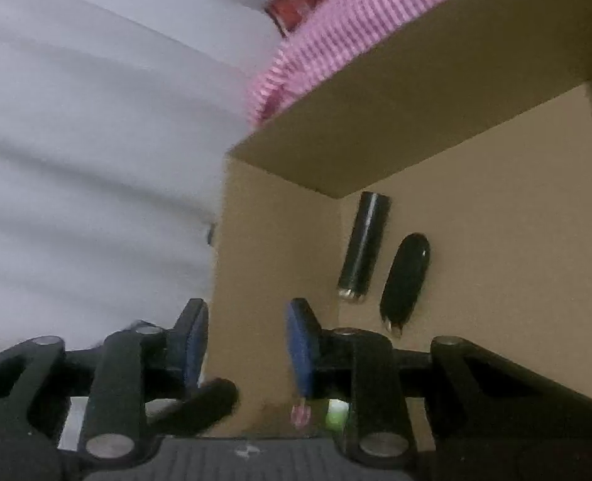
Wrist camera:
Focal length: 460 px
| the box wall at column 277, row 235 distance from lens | 350 millimeters |
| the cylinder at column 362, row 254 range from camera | 344 millimeters |
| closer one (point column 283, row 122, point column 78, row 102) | point column 283, row 122 |
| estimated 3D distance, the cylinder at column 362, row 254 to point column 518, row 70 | 170 millimeters |
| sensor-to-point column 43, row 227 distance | 1070 millimeters |
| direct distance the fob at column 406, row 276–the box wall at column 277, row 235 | 100 millimeters |
